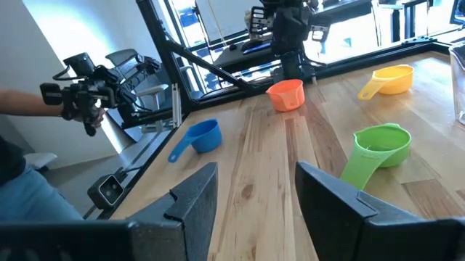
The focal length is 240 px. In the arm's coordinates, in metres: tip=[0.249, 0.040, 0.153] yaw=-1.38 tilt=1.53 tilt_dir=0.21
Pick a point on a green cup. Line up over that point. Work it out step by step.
Green cup: pixel (381, 141)
Going straight down, the gripper lands: below the picture
Offset right in the picture ≈ 0.164 m
Offset up in the picture ≈ 0.215 m
Picture right, in the arm's axes = (cos(yaw), sin(yaw)) = (cos(-1.38), sin(-1.38)) = (0.190, -0.982)
Picture up, in the arm's axes = (-sin(yaw), cos(yaw)) = (0.982, 0.190)
Move = offset right × picture right + offset up × picture up = 0.164 × (0.190, -0.982) + 0.215 × (0.982, 0.190) = (0.242, -0.120) m
Goal = tip + move = (0.249, 0.040) + (0.242, -0.120) = (0.491, -0.080) m
Length of the move = √(0.242² + (-0.120)²) = 0.270 m
Lined up to begin with (within 0.02 m)? 0.270 ≥ 0.02, so no
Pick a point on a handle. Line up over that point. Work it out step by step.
Handle: pixel (186, 141)
Going straight down, the gripper lands: below the picture
Offset right in the picture ≈ -0.158 m
Offset up in the picture ≈ 0.348 m
Picture right, in the arm's axes = (cos(yaw), sin(yaw)) = (cos(-1.38), sin(-1.38)) = (0.190, -0.982)
Picture up, in the arm's axes = (-sin(yaw), cos(yaw)) = (0.982, 0.190)
Move = offset right × picture right + offset up × picture up = -0.158 × (0.190, -0.982) + 0.348 × (0.982, 0.190) = (0.312, 0.221) m
Goal = tip + move = (0.249, 0.040) + (0.312, 0.221) = (0.561, 0.261) m
Length of the move = √(0.312² + 0.221²) = 0.382 m
Lined up to begin with (within 0.02 m)? 0.382 ≥ 0.02, so no
